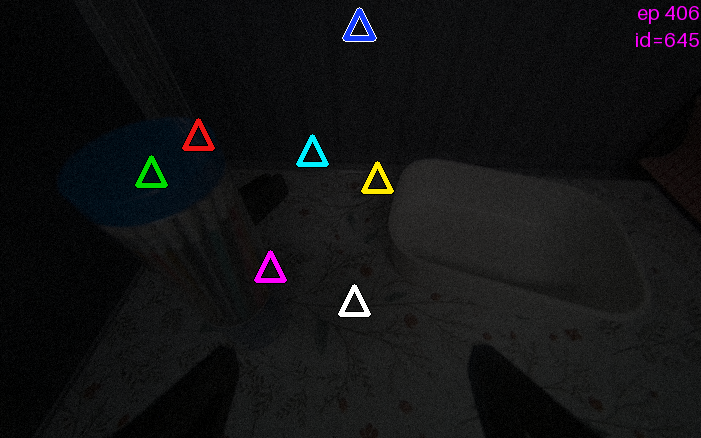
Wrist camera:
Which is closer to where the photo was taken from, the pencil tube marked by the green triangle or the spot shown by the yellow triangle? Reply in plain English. the pencil tube marked by the green triangle
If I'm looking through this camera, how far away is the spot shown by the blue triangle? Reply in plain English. Depth: 318 mm.
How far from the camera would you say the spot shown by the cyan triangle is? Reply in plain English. The spot shown by the cyan triangle sits about 458 mm away.
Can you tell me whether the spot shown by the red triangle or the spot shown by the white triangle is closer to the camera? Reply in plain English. The spot shown by the red triangle is closer.
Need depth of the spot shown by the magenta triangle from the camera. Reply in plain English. Its depth is about 219 mm.
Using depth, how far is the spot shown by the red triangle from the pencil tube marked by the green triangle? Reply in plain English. Close to 30 mm.
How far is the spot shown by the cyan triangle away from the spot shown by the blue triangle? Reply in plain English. Around 200 mm, point to point.
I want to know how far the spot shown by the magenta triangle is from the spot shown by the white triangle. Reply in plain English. Straight line: 113 mm.
